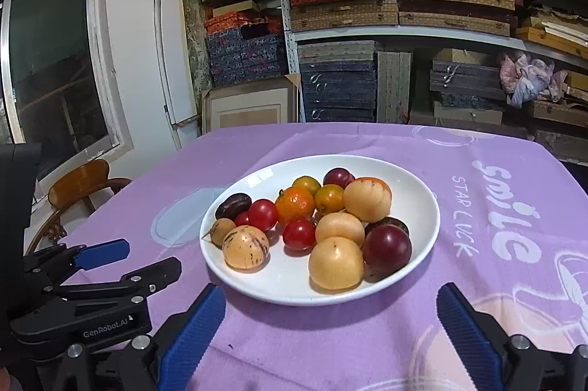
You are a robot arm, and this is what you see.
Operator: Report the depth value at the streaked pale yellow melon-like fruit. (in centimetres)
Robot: approx. 23.3 centimetres
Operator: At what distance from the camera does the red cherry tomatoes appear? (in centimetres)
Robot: approx. 25.6 centimetres
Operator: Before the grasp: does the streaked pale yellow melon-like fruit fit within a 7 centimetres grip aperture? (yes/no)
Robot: yes
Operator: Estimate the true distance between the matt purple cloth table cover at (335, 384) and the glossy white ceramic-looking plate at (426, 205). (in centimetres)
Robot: approx. 20.2 centimetres
